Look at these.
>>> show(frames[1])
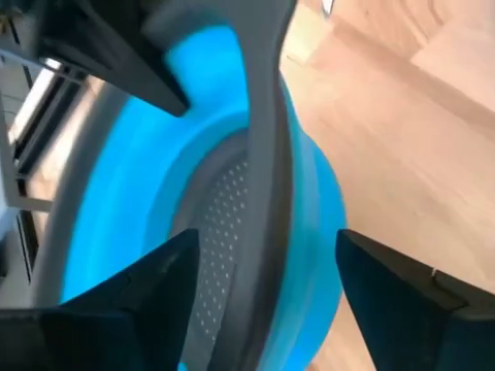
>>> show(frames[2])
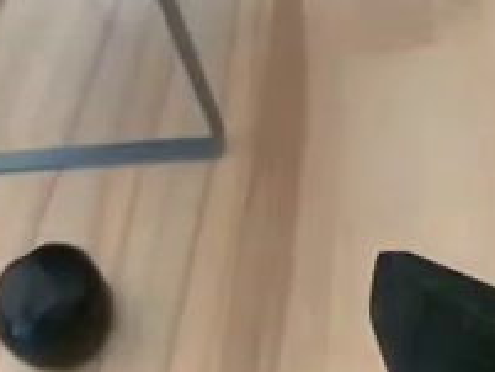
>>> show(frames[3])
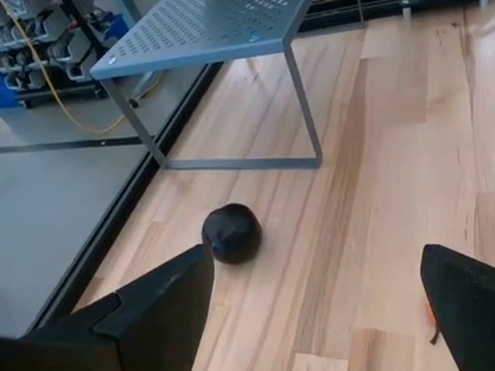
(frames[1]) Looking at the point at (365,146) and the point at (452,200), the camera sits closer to the point at (452,200).
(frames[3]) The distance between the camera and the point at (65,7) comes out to 2.763 m.
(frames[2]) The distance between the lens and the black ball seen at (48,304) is 0.347 m.
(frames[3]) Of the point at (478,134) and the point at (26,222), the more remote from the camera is the point at (26,222).
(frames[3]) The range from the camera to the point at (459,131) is 0.384 m.
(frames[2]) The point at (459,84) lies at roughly 0.427 m from the camera.
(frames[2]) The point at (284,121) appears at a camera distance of 0.443 m.
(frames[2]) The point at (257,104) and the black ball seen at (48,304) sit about 0.175 m from each other.
